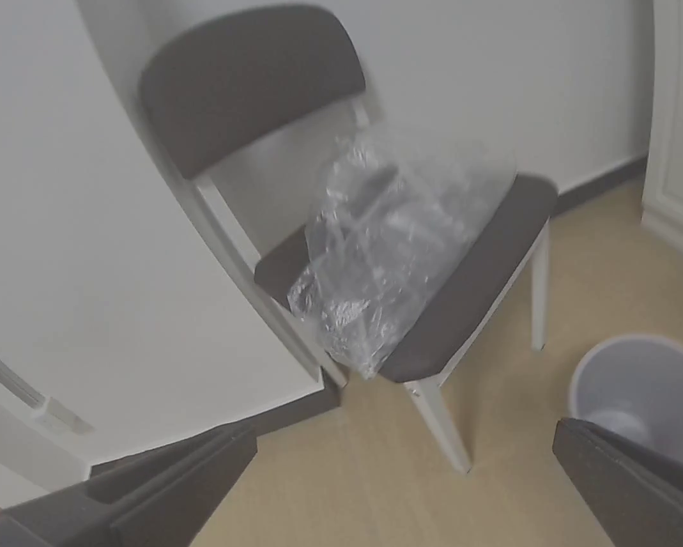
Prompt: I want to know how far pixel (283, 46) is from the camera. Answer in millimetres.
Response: 477 millimetres

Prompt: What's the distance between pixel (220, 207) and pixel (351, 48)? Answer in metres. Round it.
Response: 0.38 metres

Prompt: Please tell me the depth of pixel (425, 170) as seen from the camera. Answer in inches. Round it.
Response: 16 inches

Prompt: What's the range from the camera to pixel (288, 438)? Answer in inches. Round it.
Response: 30 inches

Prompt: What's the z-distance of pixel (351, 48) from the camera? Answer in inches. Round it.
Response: 22 inches

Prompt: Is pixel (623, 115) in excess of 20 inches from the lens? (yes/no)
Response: yes

